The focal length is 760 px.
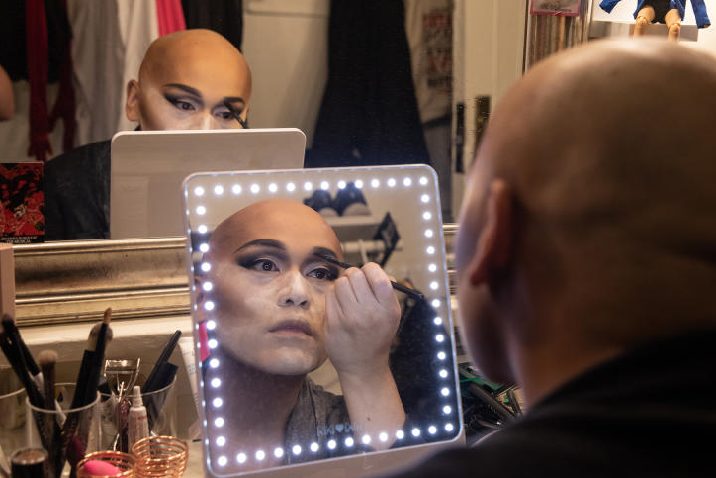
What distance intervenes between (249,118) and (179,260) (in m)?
0.25

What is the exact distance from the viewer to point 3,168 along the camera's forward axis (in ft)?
3.67

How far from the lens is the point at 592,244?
43 centimetres

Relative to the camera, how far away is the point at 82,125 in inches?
45.3

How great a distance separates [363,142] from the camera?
1.28 m

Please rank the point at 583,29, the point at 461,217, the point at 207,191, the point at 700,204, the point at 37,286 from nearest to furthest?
the point at 700,204, the point at 461,217, the point at 207,191, the point at 37,286, the point at 583,29

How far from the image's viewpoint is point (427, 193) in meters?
0.93

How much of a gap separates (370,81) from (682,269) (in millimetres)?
908

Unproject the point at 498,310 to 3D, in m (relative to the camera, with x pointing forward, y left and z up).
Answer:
(0.51, -0.09, -0.05)

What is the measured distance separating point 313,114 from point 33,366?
1.96 ft

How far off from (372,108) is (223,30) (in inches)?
10.6

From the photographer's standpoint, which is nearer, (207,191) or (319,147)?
(207,191)

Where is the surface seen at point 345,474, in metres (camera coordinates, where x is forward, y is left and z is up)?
(0.83, 0.01, -0.25)

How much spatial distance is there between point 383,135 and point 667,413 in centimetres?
95

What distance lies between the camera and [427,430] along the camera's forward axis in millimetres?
877

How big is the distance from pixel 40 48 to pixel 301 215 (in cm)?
52

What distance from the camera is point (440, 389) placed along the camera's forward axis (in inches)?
35.1

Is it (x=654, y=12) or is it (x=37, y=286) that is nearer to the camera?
(x=37, y=286)

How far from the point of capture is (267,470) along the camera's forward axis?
0.81 m

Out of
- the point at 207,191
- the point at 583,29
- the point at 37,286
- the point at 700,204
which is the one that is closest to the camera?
the point at 700,204

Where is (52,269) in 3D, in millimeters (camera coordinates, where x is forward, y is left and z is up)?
(1142, 450, -45)

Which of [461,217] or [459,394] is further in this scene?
[459,394]

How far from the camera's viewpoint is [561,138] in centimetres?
43
